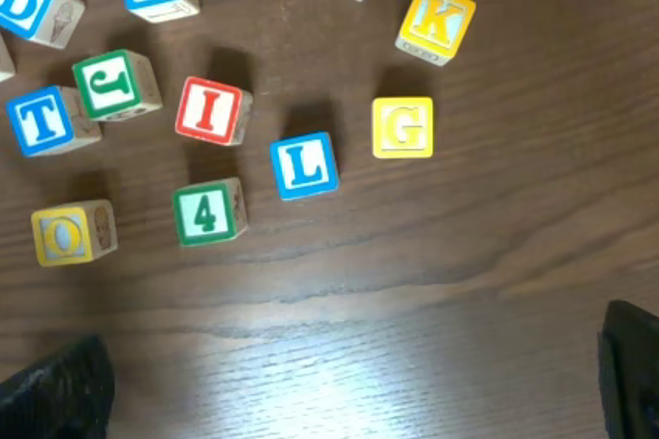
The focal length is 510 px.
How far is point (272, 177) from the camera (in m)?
0.292
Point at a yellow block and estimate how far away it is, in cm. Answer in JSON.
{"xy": [400, 114], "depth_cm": 25.6}
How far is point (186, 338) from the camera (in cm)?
30.0
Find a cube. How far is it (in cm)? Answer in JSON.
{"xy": [439, 16], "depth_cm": 25.2}
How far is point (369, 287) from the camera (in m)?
0.295
